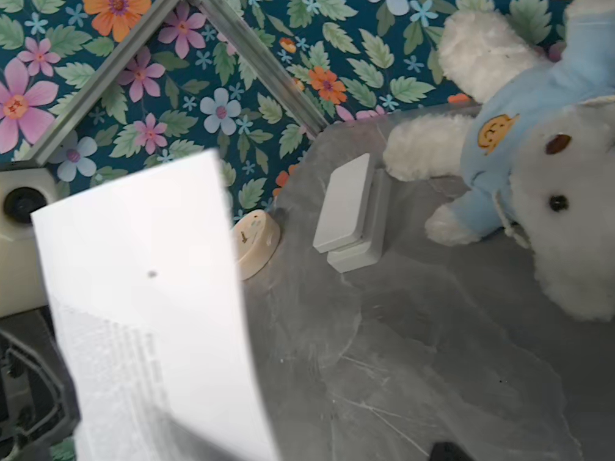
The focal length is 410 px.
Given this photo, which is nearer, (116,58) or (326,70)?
(116,58)

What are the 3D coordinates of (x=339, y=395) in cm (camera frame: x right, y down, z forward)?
(2.9, 16.0, 44.1)

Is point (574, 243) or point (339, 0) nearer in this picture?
point (574, 243)

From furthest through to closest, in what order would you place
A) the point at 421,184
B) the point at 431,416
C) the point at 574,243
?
1. the point at 421,184
2. the point at 431,416
3. the point at 574,243

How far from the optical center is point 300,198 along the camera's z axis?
76.6 cm

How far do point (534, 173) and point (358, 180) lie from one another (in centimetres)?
25.7

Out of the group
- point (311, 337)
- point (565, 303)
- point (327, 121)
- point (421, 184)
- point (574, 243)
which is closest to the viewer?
point (574, 243)

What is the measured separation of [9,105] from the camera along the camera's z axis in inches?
24.05

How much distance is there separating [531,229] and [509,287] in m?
0.07

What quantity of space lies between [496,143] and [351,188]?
20.2cm

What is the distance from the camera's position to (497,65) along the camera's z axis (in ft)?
1.42

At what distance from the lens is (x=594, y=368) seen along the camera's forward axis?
1.068ft

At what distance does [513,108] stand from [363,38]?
1.083 feet

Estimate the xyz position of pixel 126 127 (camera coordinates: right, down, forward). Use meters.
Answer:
(-0.344, -0.183, 0.729)

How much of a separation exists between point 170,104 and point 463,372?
65.6 centimetres

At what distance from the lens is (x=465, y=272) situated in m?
0.44

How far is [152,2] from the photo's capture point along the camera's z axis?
0.73 m

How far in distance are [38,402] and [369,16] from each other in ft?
2.00

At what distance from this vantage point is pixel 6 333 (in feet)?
0.58

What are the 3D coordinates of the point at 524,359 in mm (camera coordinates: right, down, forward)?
(161, 93, 357)

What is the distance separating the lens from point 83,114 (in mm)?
652

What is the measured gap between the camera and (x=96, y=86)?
658 mm

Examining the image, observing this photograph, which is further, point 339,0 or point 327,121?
point 327,121
